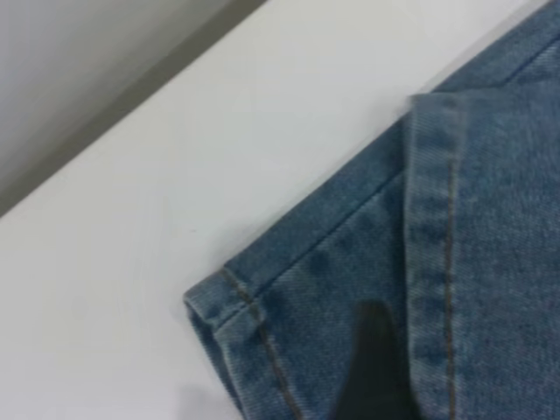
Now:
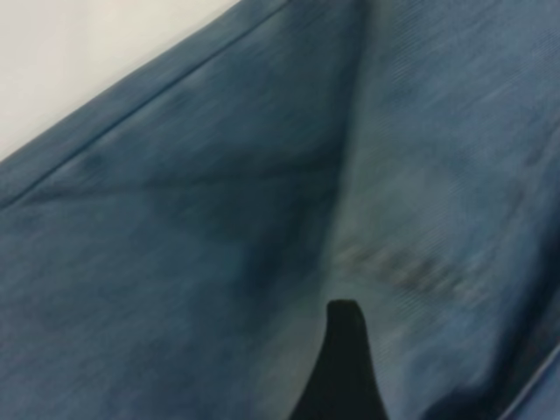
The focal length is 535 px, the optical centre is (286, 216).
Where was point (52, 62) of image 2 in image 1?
[359, 71]
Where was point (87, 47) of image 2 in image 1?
[394, 57]
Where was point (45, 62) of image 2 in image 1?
[353, 71]
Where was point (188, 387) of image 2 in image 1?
[507, 396]
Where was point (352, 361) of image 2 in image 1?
on the gripper
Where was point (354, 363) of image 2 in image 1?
on the gripper
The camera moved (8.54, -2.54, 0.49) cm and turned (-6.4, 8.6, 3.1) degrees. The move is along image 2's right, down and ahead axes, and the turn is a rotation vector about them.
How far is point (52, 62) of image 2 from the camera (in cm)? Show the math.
Match in image 1: (359, 71)
Lens distortion: small
With the camera's turn undone = (359, 71) rotated by (6.4, -8.6, -3.1) degrees = (270, 4)
Parallax in x = 270 − 52 = 218 px
Pixels from centre = 270 − 286 = -16 px
Depth = (focal length × move right − pixels from centre × move ahead) / parallax = (535 × 8.54 − (-16) × 0.49) / 218 = (4568.9 − (-7.84)) / 218 = 4576.74 / 218 = 21.0 cm
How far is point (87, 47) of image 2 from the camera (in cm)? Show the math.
Match in image 1: (394, 57)
Lens distortion: small
With the camera's turn undone = (394, 57) rotated by (6.4, -8.6, -3.1) degrees = (304, -11)
Parallax in x = 304 − 87 = 217 px
Pixels from centre = 304 − 286 = 18 px
Depth = (focal length × move right − pixels from centre × move ahead) / parallax = (535 × 8.54 − 18 × 0.49) / 217 = (4568.9 − 8.82) / 217 = 4560.08 / 217 = 21.0 cm
